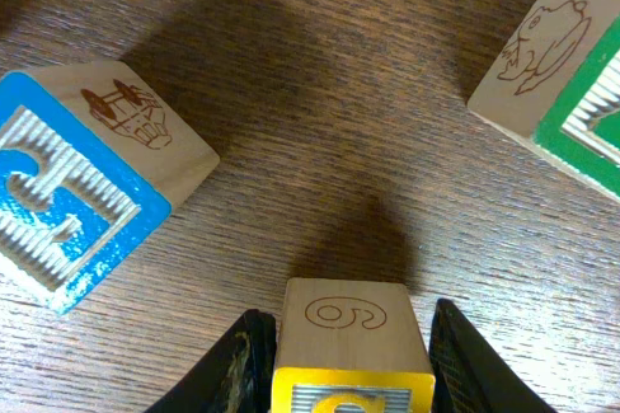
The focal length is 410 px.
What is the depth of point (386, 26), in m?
0.084
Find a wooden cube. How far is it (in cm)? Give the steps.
Pixel: (352, 361)
Edge pixels: (278, 345), (423, 345)
Apparent span = 423 - 278 = 145 px
Real span ≈ 2.8 cm
Distance from the camera = focal length * real span / apparent span = 410 * 2.8 / 145 = 7.9 cm
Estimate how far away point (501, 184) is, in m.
0.095
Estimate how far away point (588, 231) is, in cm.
10.0
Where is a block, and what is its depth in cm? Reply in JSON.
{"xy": [73, 160], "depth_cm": 6.1}
